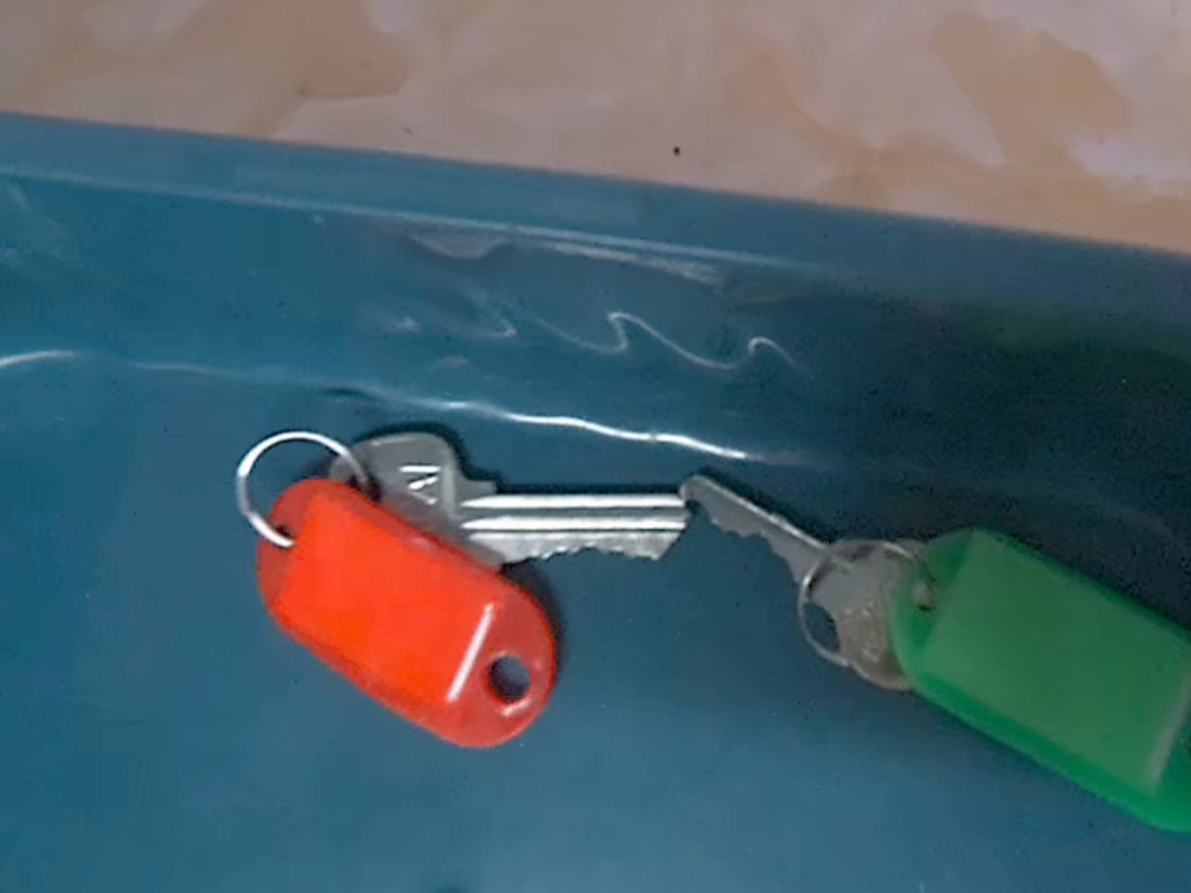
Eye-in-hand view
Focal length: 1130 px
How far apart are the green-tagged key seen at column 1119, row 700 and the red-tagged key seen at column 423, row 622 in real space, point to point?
93 millimeters.

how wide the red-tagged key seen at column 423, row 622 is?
23 millimeters.

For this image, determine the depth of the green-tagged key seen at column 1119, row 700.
142 millimeters.

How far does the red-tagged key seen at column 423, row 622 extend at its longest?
44 millimeters.

